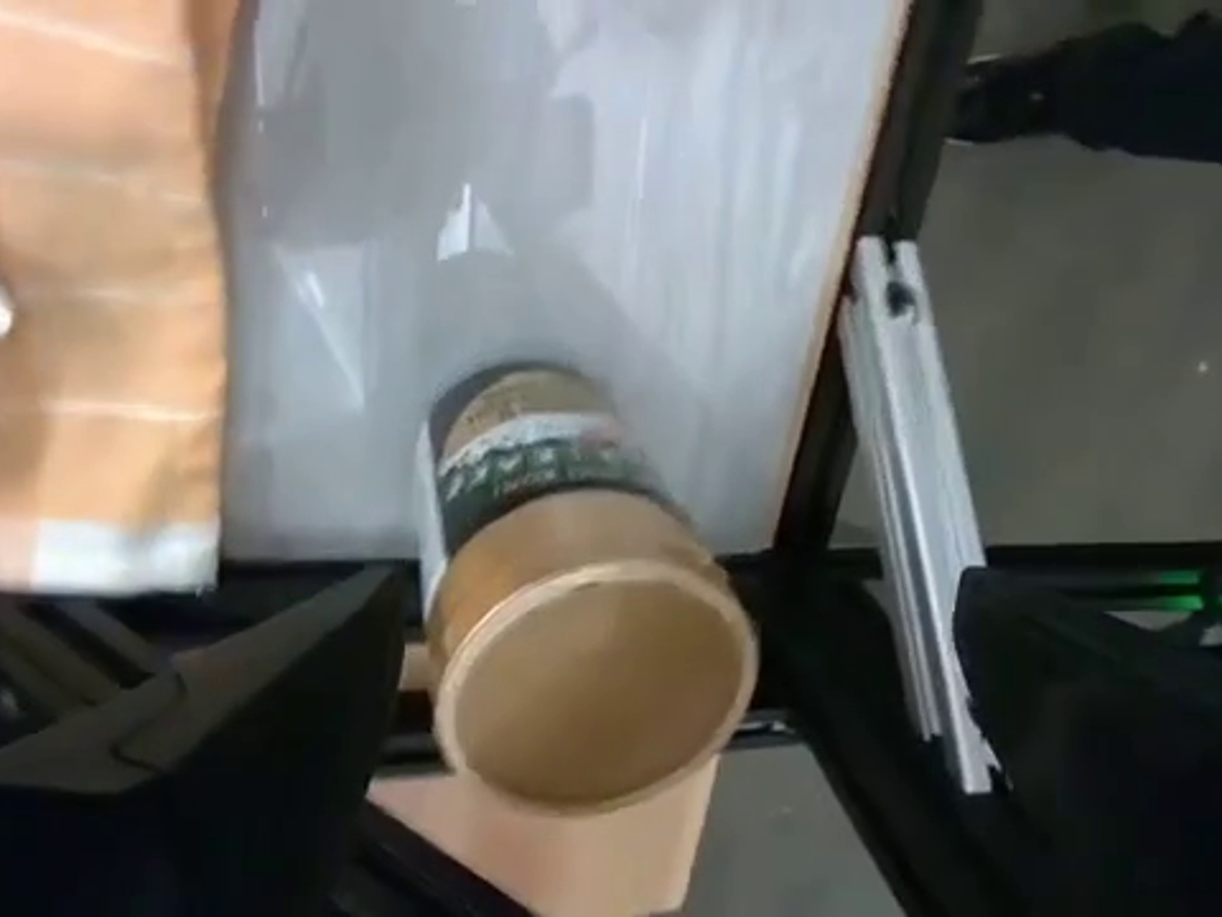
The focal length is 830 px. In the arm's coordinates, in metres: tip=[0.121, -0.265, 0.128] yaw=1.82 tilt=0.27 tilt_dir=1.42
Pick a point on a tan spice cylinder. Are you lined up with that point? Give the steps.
Tan spice cylinder: pixel (589, 625)
Spot straight below the gripper: (528, 326)
Gap right in the picture ≈ -0.008 m, after correcting for the viewing angle (in raw pixels, the point is right of the landing spot)
Gap up in the picture ≈ -0.020 m
Picture right, in the arm's axes = (cos(yaw), sin(yaw)) = (cos(1.82), sin(1.82)) = (-0.247, 0.969)
Picture up, in the arm's axes = (-sin(yaw), cos(yaw)) = (-0.969, -0.247)
Move = gap right * picture right + gap up * picture up = -0.008 * (-0.247, 0.969) + (-0.020) * (-0.969, -0.247) = (0.021, -0.003) m
Goal = tip + move = (0.121, -0.265) + (0.021, -0.003) = (0.142, -0.268) m
Distance to move = sqrt(0.021^2 + (-0.003)^2) = 0.021 m
Lined up (within 0.02 m)? 0.021 >= 0.02, so no
